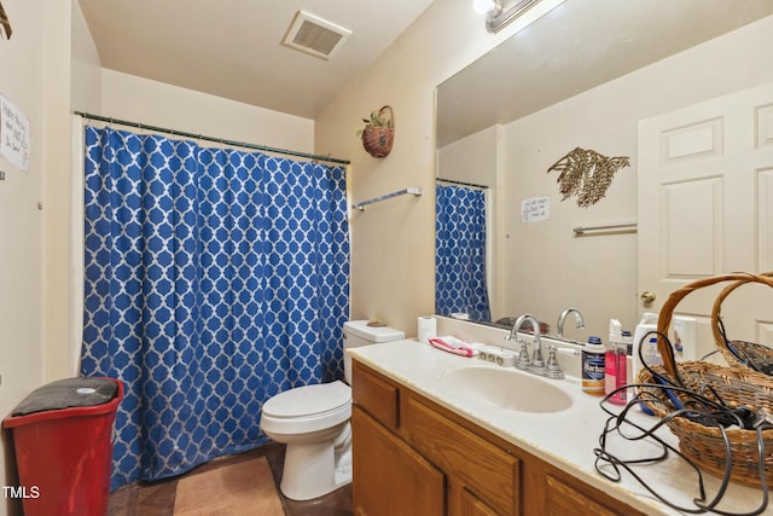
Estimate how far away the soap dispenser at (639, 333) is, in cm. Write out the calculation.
Endpoints: (653, 312), (632, 379)
Real size ≈ 18.5 cm
Apparent size = √((653 - 632)² + (379 - 312)²) = 70 px
Focal length ≈ 340 px
Depth = focal length × real size / apparent size = 340 × 18.5 / 70 = 89.9 cm
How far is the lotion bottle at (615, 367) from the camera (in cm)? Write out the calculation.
Endpoints: (616, 319), (615, 405)
Real size ≈ 23.5 cm
Apparent size = √((616 - 615)² + (405 - 319)²) = 86 px
Depth = focal length × real size / apparent size = 340 × 23.5 / 86 = 92.9 cm
